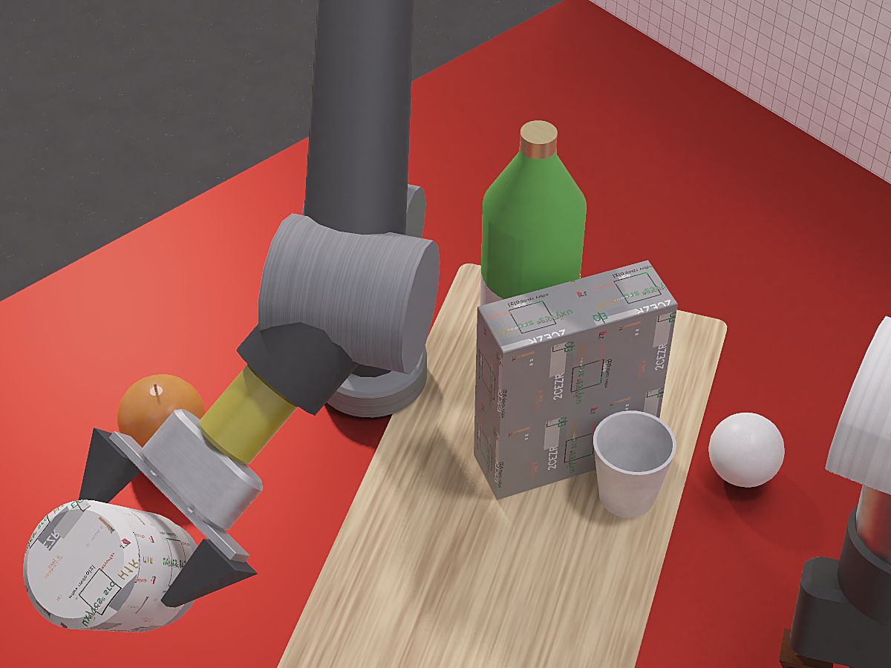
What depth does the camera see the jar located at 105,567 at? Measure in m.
0.88 metres
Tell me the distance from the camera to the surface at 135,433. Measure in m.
1.37 metres
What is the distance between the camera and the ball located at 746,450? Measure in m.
1.35 metres
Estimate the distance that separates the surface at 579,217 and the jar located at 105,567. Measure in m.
0.56 metres
